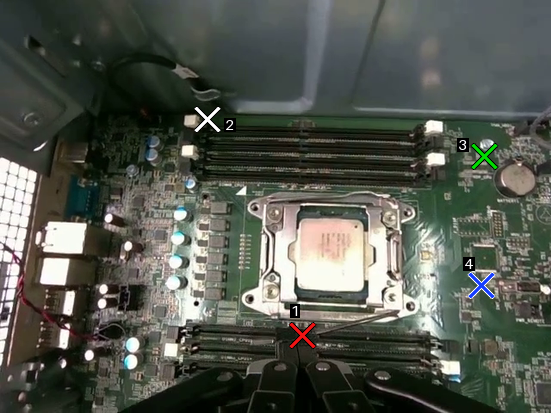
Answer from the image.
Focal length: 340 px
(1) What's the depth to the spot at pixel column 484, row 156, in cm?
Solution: 21.6
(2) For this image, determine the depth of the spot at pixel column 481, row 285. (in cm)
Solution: 20.0
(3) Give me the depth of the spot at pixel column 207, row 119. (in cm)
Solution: 21.9
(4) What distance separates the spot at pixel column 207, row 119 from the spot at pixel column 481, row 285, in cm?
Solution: 19.6
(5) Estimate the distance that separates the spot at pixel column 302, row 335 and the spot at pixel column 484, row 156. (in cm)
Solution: 16.1
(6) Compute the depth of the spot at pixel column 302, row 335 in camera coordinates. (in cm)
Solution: 19.6
